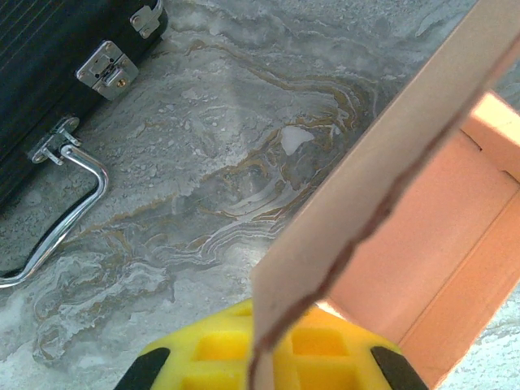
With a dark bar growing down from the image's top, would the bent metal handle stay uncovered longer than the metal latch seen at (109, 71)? yes
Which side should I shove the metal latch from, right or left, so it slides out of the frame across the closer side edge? right
